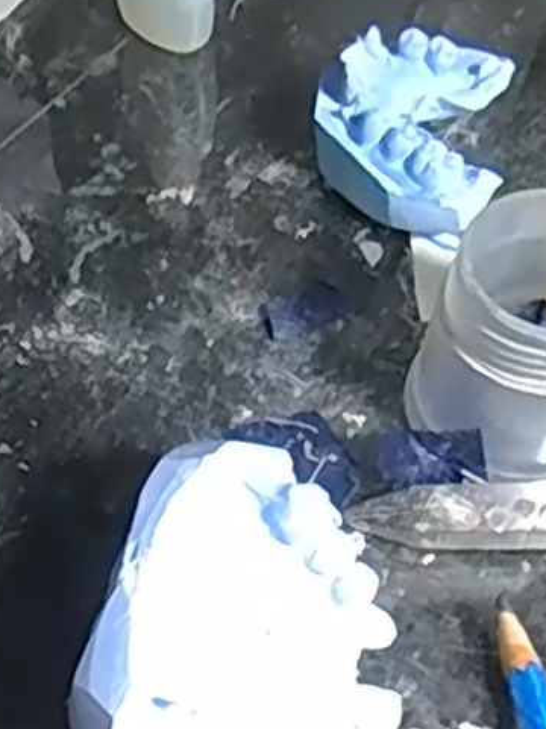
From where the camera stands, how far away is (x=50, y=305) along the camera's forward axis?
25.4cm

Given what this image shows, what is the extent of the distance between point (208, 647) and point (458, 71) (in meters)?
0.17

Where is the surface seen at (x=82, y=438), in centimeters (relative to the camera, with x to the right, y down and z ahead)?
(-4.3, 1.7, 23.3)

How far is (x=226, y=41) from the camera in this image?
0.31 metres

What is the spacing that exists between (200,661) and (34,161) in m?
0.16

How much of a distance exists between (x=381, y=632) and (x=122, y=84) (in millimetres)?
179

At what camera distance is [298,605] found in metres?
0.19

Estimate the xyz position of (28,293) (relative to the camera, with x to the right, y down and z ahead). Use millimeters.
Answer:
(-61, -18, 256)

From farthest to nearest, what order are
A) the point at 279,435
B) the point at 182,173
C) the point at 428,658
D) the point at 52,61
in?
the point at 52,61
the point at 182,173
the point at 279,435
the point at 428,658

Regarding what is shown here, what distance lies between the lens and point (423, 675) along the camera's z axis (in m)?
0.20

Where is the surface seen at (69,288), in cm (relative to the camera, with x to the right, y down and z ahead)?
(-5.1, -1.9, 25.6)

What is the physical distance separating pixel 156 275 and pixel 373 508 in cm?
8.3

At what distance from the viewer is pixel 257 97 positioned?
0.29m

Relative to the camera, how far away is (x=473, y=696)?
203 millimetres

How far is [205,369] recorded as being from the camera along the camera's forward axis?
0.800ft

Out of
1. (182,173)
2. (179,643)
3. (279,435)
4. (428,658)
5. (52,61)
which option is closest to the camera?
(179,643)

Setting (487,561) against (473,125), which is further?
(473,125)

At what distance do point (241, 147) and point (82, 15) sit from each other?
0.08 m

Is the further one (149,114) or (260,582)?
(149,114)

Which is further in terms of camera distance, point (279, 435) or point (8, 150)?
point (8, 150)

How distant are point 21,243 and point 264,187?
6.5 centimetres

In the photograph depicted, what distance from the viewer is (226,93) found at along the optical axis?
29.6 cm

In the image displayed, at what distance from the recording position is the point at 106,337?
24.8cm
